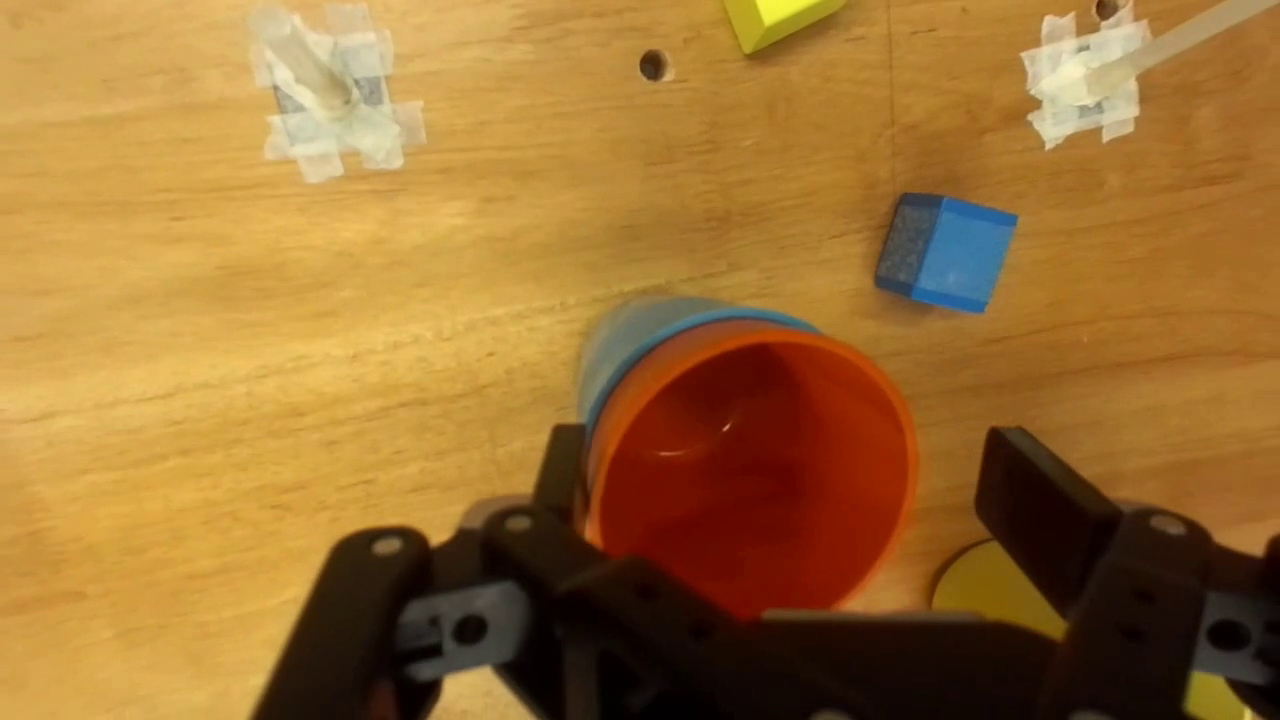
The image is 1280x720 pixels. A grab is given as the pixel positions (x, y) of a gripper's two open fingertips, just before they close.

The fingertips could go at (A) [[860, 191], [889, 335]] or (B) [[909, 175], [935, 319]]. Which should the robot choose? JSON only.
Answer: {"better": "B", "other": "slips"}

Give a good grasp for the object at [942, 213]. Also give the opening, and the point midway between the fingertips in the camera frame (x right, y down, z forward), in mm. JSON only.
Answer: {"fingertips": [[842, 238], [1007, 261]], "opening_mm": 64, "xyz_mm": [100, -40, 260]}

